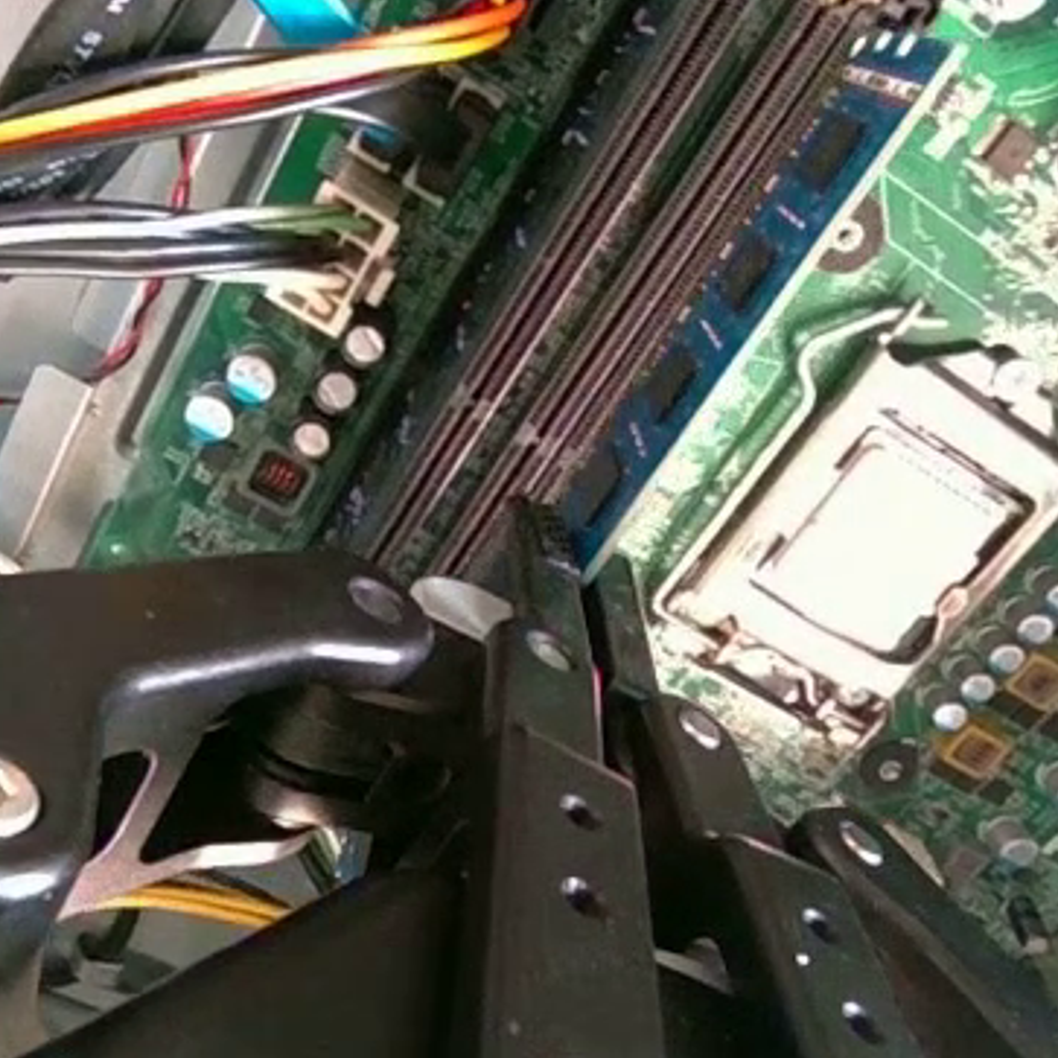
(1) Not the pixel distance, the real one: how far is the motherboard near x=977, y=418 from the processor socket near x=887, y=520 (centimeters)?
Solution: 2.2
